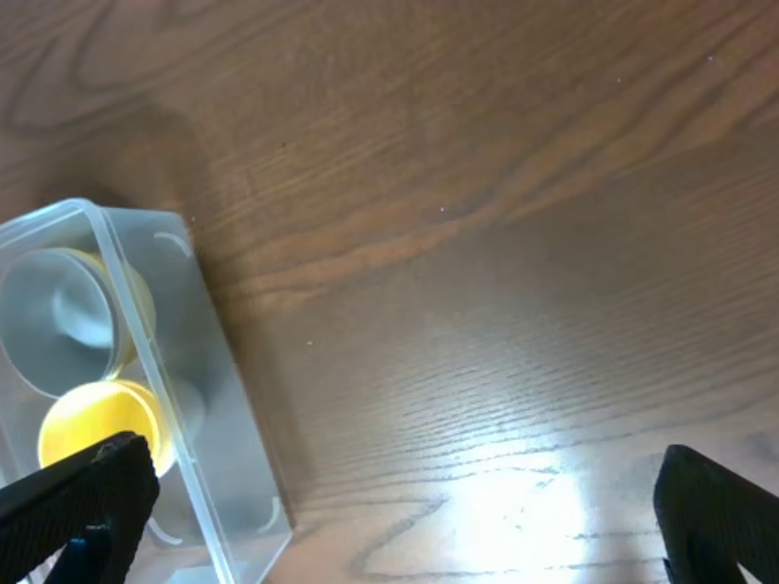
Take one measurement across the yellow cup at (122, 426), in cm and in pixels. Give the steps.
Physical size ≈ 8.5 cm
Edges: (44, 420), (169, 430)
Size in the image = √((169 - 44)² + (430 - 420)²) = 125 px
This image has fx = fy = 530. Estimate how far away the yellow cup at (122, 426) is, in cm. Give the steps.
Distance = focal length × physical size / size in the image = 530 × 8.5 / 125 = 36.0 cm
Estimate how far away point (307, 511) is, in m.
0.438
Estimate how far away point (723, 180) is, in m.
0.313
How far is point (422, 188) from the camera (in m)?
0.367
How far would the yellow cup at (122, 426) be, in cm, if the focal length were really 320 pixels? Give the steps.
Distance = focal length × physical size / size in the image = 320 × 8.5 / 125 = 21.8 cm
